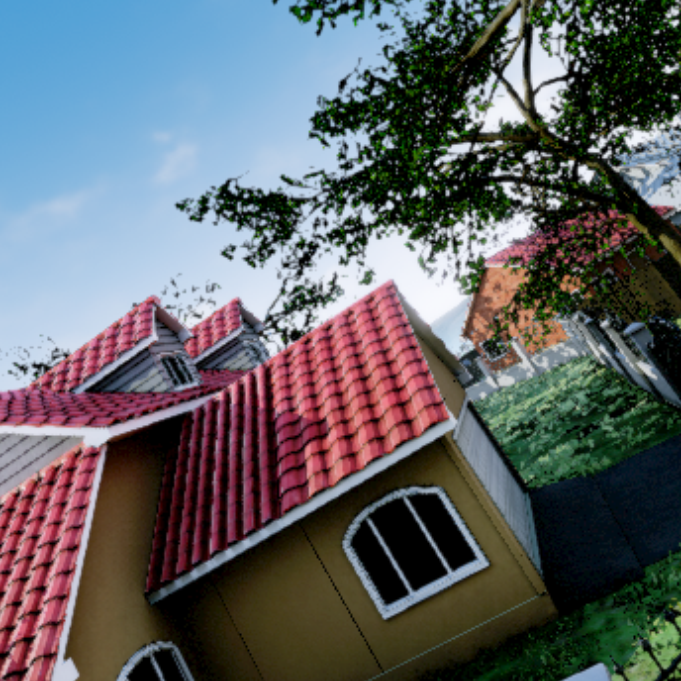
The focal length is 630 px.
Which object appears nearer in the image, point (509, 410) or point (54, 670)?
point (54, 670)

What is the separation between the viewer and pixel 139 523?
12554mm

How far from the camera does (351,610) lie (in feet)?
37.4

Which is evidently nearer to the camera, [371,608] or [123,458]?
[371,608]

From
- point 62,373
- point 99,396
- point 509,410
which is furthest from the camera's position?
point 509,410

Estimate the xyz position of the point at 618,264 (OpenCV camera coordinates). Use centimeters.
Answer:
(1542, -450, 3667)

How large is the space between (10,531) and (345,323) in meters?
7.55

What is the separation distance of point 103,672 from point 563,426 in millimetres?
15857

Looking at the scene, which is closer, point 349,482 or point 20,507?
point 349,482

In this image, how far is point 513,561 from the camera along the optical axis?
10.7 m

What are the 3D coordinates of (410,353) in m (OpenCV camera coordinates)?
(1.23, 0.16, 11.75)

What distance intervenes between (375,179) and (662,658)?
9.43 metres

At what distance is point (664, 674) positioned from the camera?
3.99 meters

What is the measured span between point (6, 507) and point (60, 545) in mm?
2813

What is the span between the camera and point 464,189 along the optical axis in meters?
18.7

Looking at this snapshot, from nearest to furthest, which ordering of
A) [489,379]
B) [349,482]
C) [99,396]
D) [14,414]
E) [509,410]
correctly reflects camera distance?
[349,482], [14,414], [99,396], [509,410], [489,379]

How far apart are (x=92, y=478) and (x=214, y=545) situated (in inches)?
99.5

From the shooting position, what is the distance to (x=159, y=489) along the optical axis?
13.7 metres

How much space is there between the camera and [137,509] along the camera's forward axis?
12.7 meters

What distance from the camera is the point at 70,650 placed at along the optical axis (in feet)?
32.0

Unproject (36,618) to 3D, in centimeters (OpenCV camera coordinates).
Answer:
(-463, 414, 986)

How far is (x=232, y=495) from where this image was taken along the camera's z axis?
12.0 meters

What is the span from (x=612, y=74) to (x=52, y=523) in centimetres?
1555
